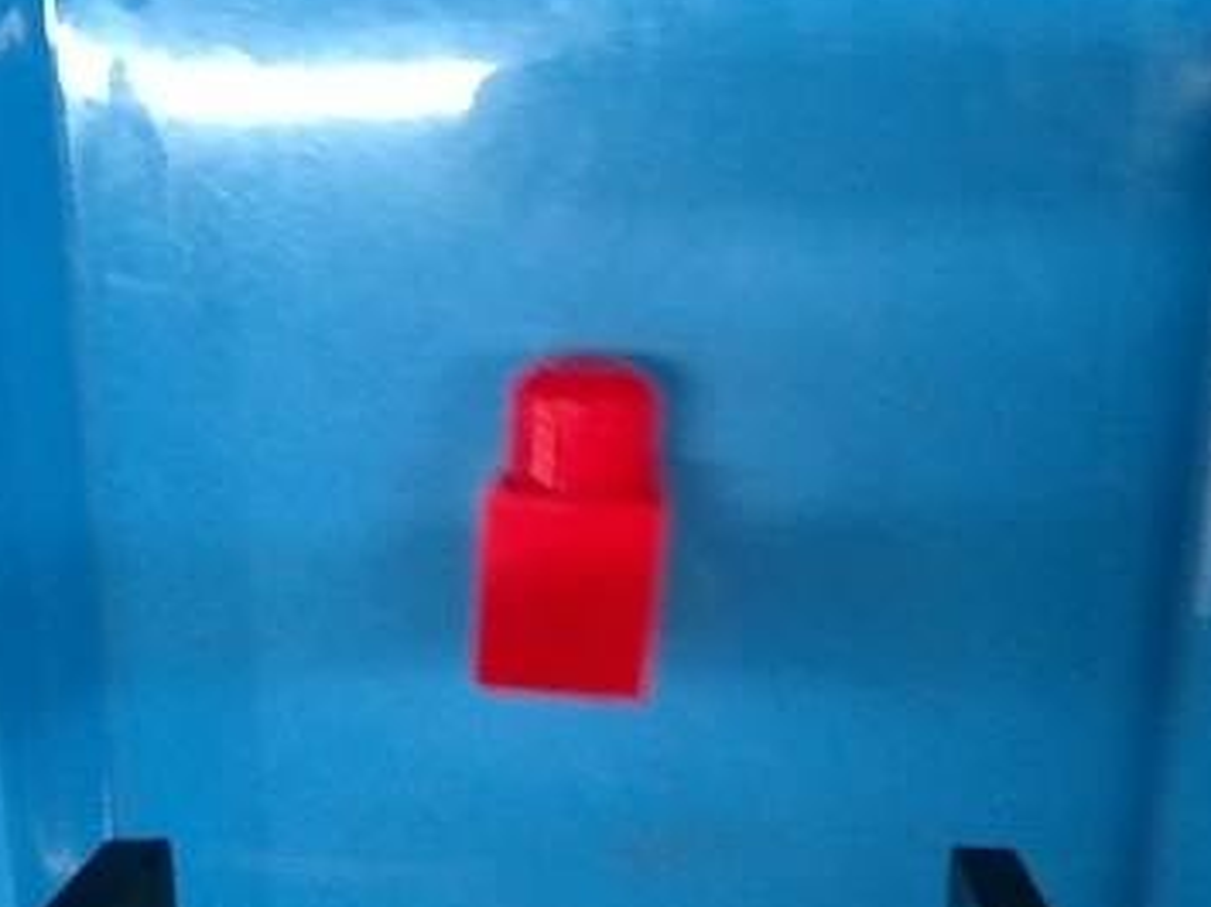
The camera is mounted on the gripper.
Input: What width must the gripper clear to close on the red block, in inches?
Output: ~1.2 inches
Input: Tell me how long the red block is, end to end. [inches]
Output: ~2.4 inches
